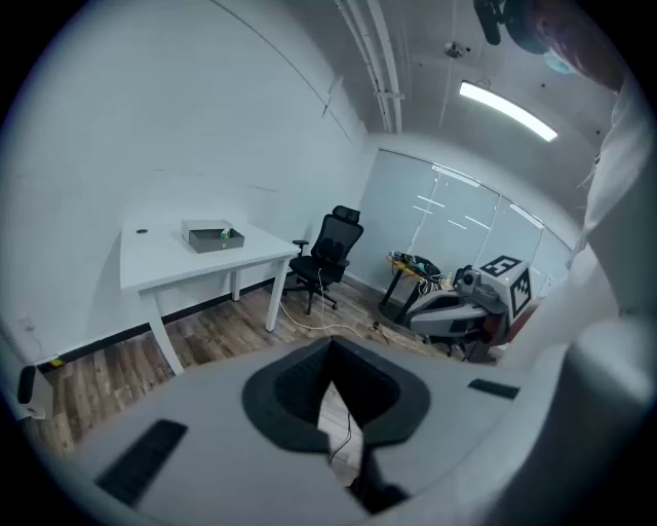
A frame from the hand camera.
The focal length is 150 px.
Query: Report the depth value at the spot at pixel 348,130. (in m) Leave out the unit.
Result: 1.60
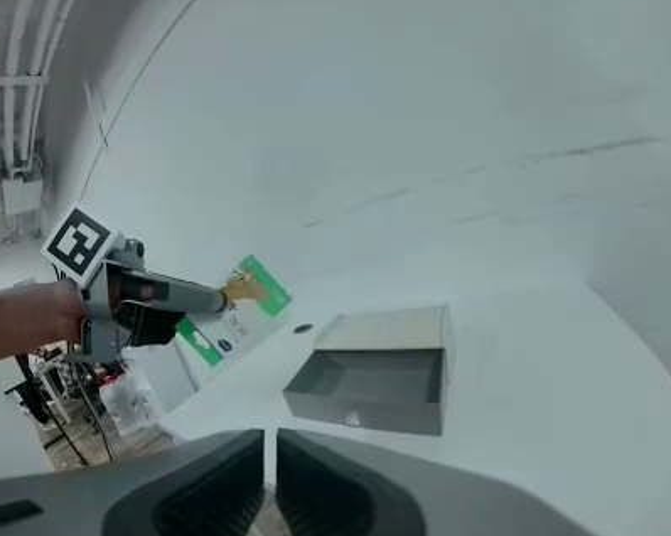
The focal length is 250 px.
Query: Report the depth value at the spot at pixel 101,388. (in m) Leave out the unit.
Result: 1.16
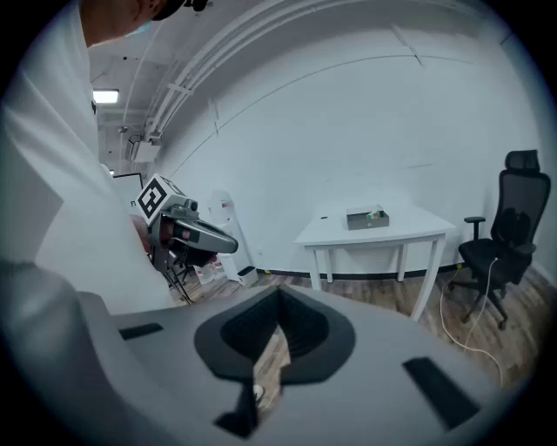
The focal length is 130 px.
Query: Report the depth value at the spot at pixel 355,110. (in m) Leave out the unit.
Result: 0.74
